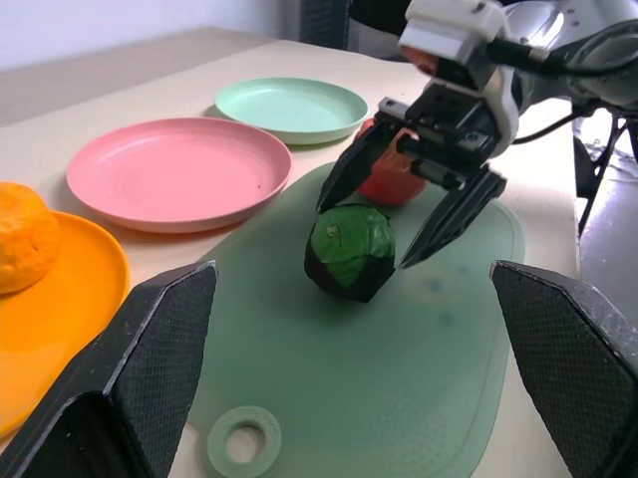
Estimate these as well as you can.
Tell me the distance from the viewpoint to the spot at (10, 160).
Estimated at 37.5 cm.

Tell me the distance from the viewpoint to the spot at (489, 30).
Estimated at 18.6 cm.

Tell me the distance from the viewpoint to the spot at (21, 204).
Estimated at 23.0 cm.

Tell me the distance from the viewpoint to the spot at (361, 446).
Estimated at 18.6 cm.

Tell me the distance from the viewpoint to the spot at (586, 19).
Estimated at 25.7 cm.

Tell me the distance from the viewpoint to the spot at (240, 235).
Estimated at 30.7 cm.

